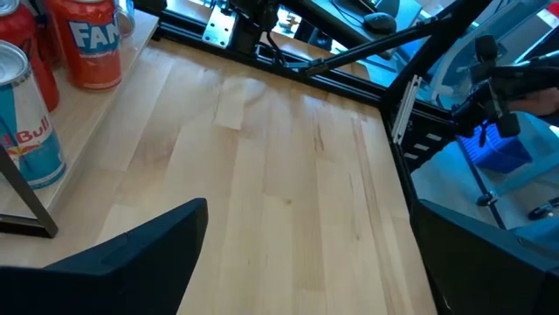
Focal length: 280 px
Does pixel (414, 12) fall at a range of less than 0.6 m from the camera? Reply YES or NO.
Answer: NO.
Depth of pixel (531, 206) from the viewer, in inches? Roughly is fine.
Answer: Around 88 in.
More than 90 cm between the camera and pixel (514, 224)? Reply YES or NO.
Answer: YES.
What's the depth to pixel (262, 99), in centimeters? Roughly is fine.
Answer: About 55 cm.
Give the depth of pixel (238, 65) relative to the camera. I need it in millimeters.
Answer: I'd estimate 582 mm.
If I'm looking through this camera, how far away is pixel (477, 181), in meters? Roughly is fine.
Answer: It's 2.20 m away.
